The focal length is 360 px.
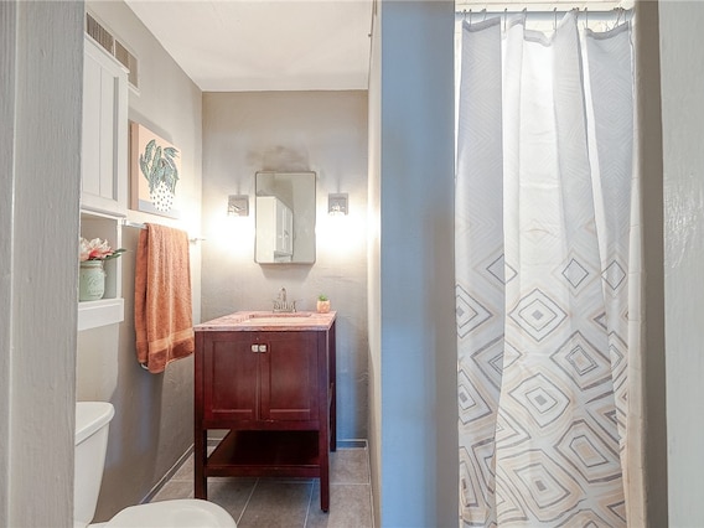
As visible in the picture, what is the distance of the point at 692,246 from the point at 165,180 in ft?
7.39

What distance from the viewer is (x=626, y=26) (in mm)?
1081

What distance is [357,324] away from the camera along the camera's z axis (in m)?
2.52

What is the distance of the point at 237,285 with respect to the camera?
256 centimetres

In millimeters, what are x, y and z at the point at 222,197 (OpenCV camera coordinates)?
(-923, -473, 2560)

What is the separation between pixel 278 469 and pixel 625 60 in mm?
2160

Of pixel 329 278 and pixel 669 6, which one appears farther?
pixel 329 278

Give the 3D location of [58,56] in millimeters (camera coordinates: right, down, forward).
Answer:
(-261, -185, 319)

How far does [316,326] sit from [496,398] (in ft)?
3.33

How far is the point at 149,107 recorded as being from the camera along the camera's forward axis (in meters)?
1.95

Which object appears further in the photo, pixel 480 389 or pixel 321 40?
pixel 321 40

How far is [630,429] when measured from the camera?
99 centimetres

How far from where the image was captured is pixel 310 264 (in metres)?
2.55

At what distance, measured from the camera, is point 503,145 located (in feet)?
3.58

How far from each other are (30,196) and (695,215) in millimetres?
563

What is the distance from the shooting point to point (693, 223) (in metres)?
0.30

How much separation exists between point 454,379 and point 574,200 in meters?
0.64

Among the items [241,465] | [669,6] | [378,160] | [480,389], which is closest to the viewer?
[669,6]

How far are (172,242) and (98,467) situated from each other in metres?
1.14

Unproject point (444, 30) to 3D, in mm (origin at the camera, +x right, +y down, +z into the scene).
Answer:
(267, -676, 1040)

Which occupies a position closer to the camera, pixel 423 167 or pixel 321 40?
pixel 423 167

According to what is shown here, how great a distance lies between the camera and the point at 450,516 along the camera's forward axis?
1.01 m

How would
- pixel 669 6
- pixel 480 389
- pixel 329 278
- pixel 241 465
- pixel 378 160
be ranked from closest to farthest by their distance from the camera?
pixel 669 6, pixel 480 389, pixel 378 160, pixel 241 465, pixel 329 278
